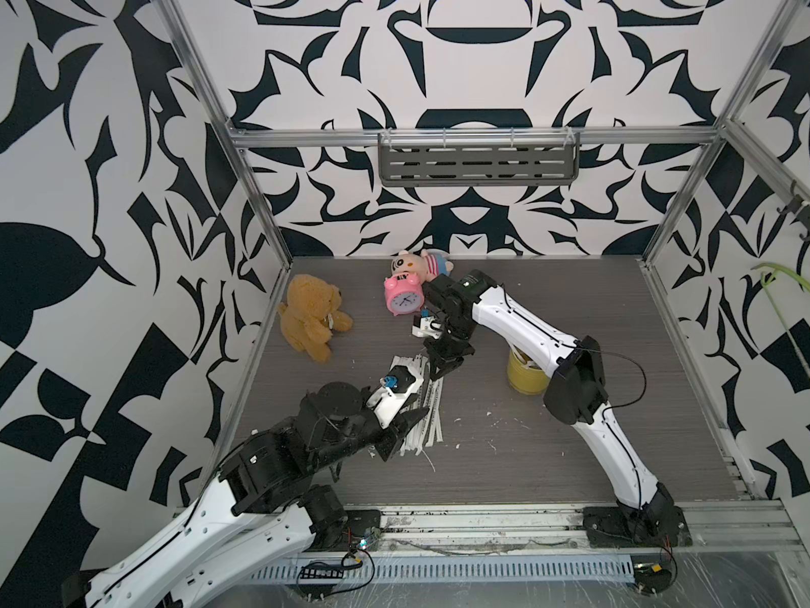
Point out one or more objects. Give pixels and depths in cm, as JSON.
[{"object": "white cable duct", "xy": [373, 568], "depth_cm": 69.3}, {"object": "green plastic hanger", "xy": [765, 276], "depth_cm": 80.3}, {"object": "brown teddy bear", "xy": [310, 313], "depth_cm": 88.1}, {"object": "aluminium base rail", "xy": [766, 528], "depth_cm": 77.7}]
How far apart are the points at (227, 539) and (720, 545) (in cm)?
87.5
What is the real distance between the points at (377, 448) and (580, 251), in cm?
94.9
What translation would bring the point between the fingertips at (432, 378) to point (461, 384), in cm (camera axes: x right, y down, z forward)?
6.7, 3.8, 11.2
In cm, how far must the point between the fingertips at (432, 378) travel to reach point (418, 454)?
17.0
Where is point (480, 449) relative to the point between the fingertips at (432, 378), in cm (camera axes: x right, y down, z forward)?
10.7, 16.2, 1.7
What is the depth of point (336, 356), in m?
1.004
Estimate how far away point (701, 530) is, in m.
0.775
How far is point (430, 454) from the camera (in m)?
0.854
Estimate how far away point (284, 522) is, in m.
0.615
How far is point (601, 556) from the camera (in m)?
0.731
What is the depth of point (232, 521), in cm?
43.4
